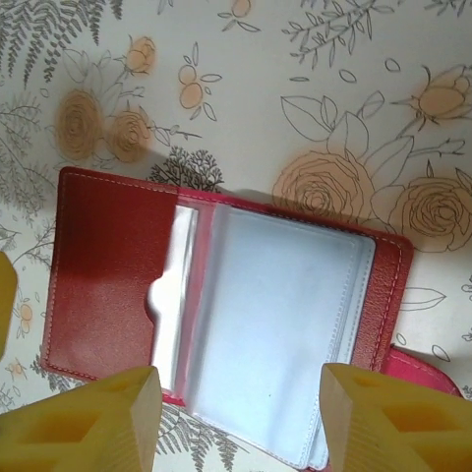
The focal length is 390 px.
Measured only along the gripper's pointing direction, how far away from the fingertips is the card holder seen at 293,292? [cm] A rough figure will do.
6 centimetres

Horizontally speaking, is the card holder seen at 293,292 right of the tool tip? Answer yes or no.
yes

